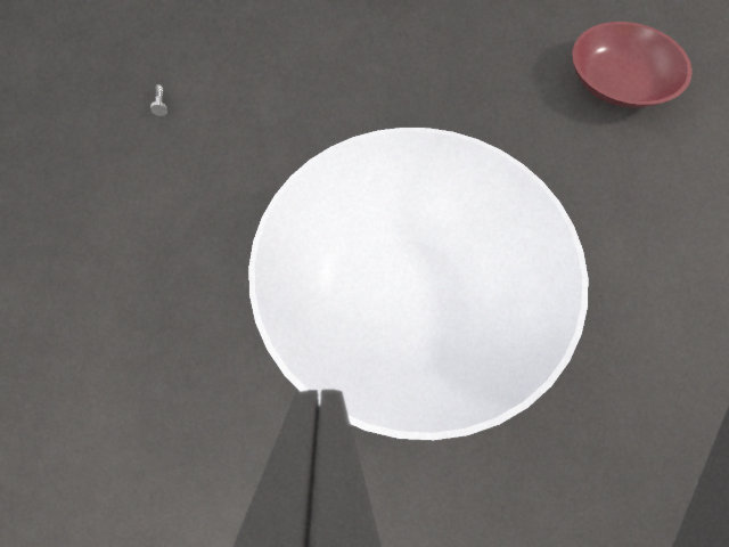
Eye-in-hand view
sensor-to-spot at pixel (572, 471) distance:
21.9 centimeters.
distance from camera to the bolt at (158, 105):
31.2 centimeters.
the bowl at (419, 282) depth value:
25.8 centimeters.
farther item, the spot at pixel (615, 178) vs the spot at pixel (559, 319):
The spot at pixel (615, 178).
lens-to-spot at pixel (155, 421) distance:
23.4 centimeters.
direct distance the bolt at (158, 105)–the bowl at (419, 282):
24.5 centimeters.
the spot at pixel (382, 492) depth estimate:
21.7 centimeters.
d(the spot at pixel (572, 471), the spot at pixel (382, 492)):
10.5 centimeters.
